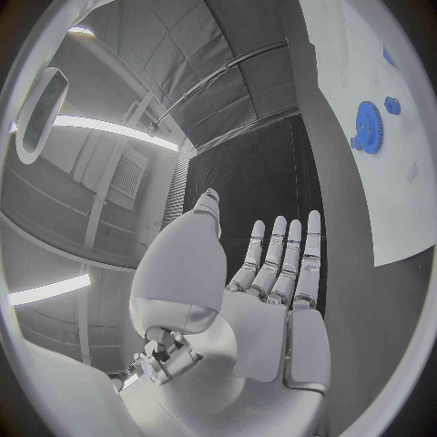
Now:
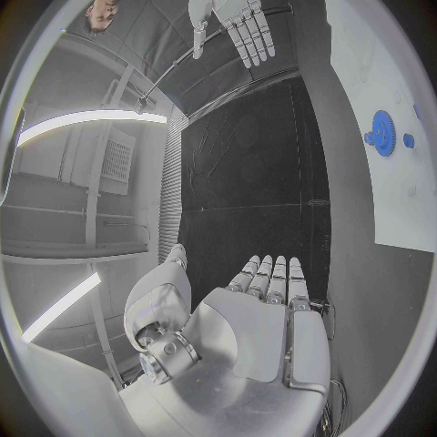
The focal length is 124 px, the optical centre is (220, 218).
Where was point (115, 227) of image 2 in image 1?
[115, 237]
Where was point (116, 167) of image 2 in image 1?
[126, 182]
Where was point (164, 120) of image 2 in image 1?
[175, 148]
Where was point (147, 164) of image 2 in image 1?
[155, 186]
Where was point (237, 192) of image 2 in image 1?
[234, 223]
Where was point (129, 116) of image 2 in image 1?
[145, 137]
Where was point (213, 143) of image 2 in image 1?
[216, 174]
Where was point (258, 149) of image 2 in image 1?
[257, 183]
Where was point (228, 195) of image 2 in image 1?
[225, 225]
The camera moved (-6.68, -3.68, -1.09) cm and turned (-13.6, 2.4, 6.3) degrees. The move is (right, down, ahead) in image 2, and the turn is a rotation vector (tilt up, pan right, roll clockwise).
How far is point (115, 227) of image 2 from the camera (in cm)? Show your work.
Same point in image 1: (115, 237)
Lens distortion: too large to triangulate
Estimated depth ≈ 141.4 cm
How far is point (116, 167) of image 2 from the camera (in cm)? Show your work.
Same point in image 1: (126, 182)
Lens distortion: too large to triangulate
Estimated depth ≈ 140.2 cm
